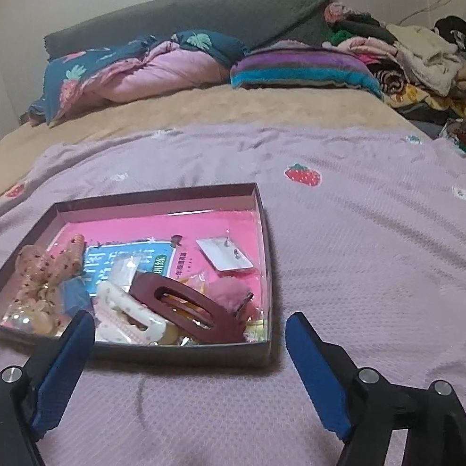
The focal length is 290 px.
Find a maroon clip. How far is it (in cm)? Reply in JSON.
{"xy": [162, 294], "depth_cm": 25.1}
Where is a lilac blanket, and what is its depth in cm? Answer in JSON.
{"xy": [390, 253], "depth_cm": 25.8}
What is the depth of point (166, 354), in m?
0.20
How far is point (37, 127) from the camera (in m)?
1.32
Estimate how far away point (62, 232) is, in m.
0.41
